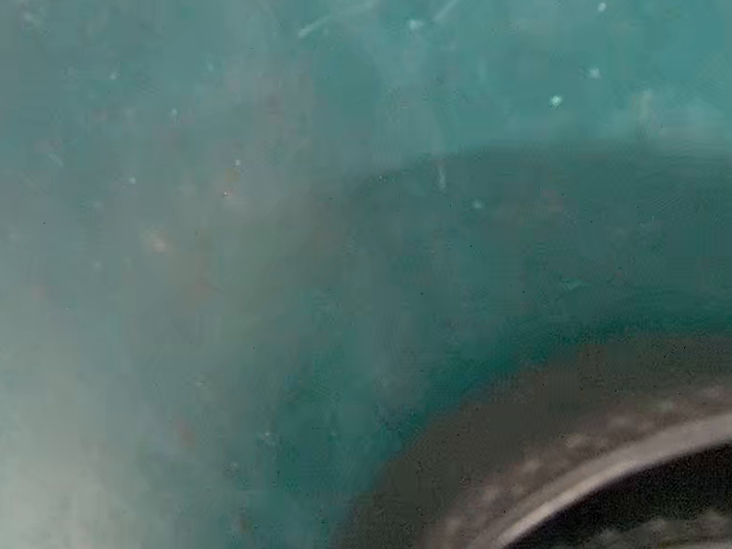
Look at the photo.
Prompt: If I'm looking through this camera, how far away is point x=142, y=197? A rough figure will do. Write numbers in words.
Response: Nine centimetres

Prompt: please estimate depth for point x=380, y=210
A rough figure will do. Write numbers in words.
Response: Nine centimetres

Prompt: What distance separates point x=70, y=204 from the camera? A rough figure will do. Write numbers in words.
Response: Nine centimetres

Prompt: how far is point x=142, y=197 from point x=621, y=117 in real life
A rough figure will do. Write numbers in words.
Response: Seven centimetres

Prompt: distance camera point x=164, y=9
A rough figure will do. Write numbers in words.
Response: Nine centimetres

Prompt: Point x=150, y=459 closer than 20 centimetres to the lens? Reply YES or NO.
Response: YES

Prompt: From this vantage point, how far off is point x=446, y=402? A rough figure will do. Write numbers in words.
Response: Ten centimetres

